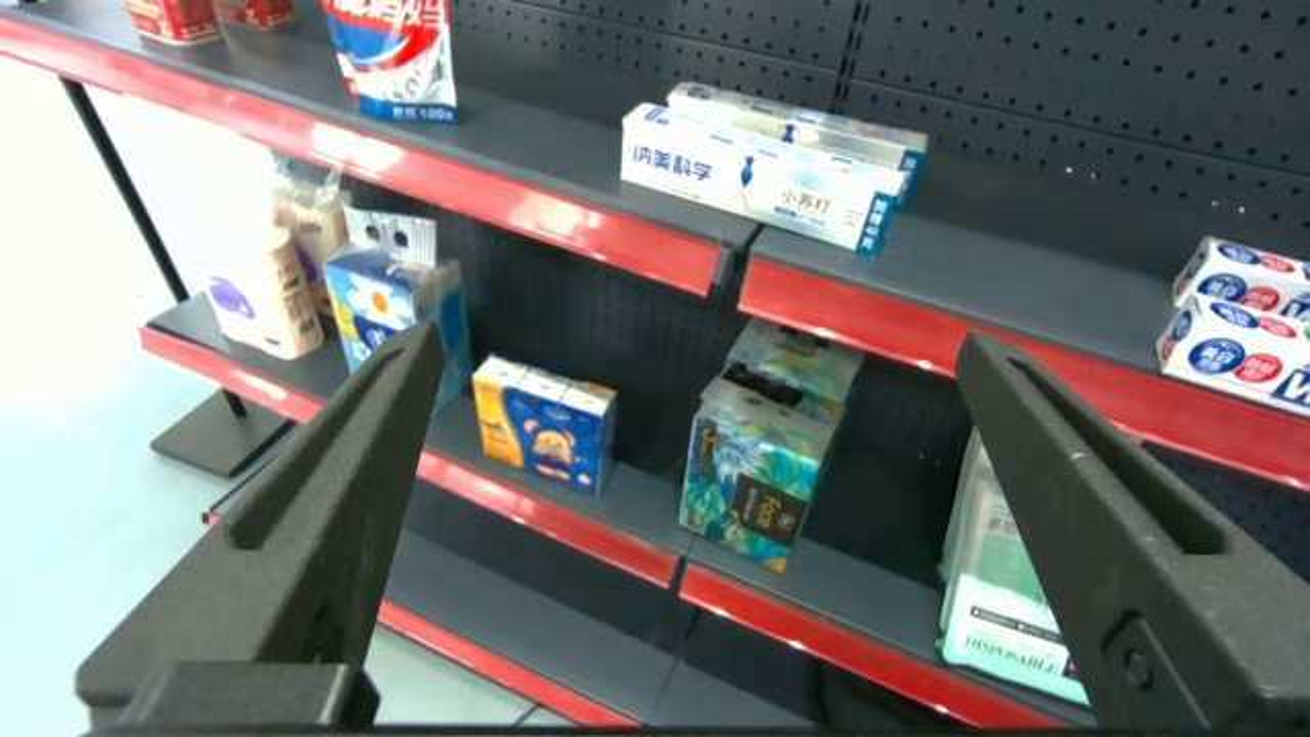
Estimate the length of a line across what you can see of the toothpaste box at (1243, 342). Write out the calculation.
Real size ≈ 5.1 cm
Edge pixels: (1229, 391), (1253, 311)
Apparent size = √((1253 - 1229)² + (391 - 311)²) = 84 px
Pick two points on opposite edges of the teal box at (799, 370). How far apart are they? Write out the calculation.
Real size ≈ 13.2 cm
Edge pixels: (734, 345), (849, 389)
Apparent size = √((849 - 734)² + (389 - 345)²) = 123 px
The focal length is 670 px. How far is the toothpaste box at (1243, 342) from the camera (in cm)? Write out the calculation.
Distance from the camera = focal length × real size / apparent size = 670 × 5.1 / 84 = 40.7 cm
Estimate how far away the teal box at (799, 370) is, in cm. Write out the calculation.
Distance from the camera = focal length × real size / apparent size = 670 × 13.2 / 123 = 71.9 cm
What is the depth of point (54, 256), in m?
1.79
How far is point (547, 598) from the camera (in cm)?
110.0
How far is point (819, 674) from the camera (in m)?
1.05
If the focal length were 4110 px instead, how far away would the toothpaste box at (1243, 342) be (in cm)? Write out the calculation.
Distance from the camera = focal length × real size / apparent size = 4110 × 5.1 / 84 = 249.5 cm
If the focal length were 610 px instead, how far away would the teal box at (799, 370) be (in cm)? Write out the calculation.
Distance from the camera = focal length × real size / apparent size = 610 × 13.2 / 123 = 65.5 cm
